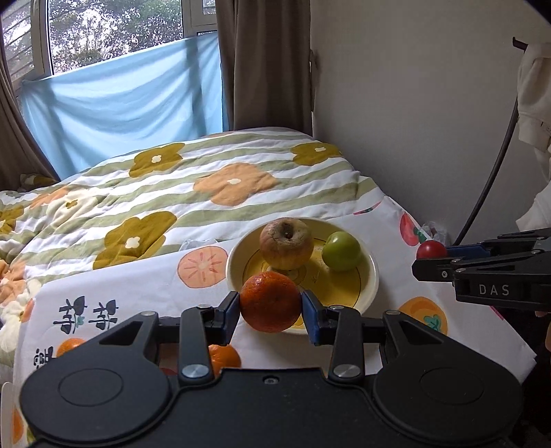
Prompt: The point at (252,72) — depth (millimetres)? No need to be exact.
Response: 1203mm

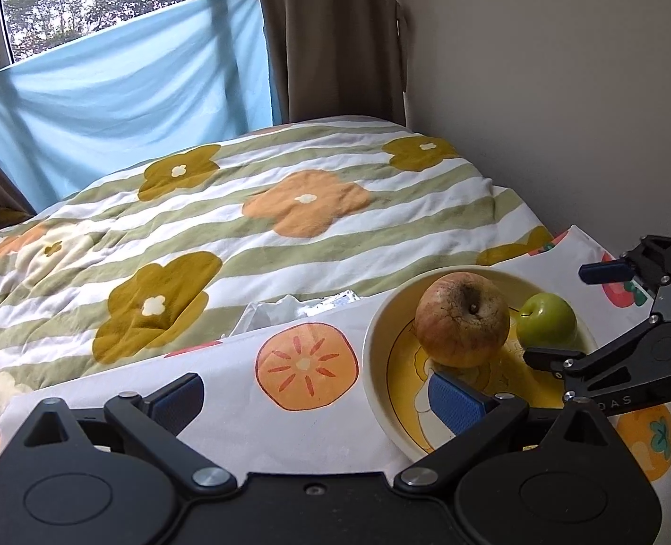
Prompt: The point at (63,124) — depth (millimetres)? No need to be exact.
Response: 1026mm

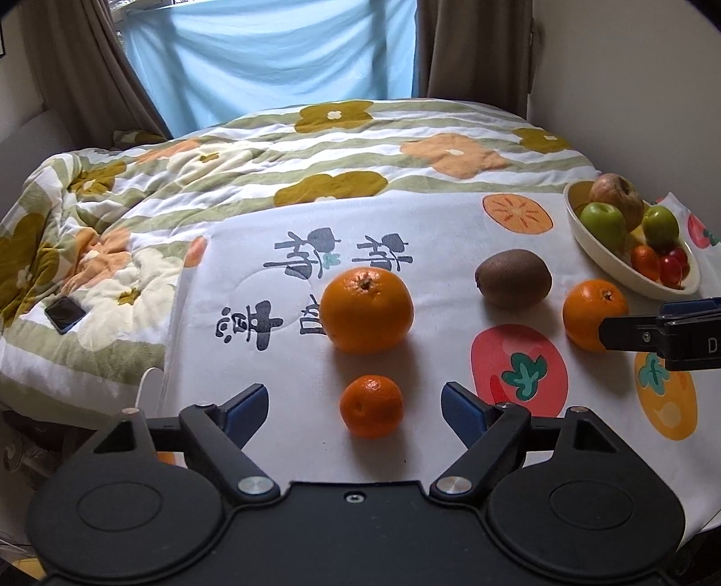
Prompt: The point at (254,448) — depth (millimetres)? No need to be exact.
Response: 192mm

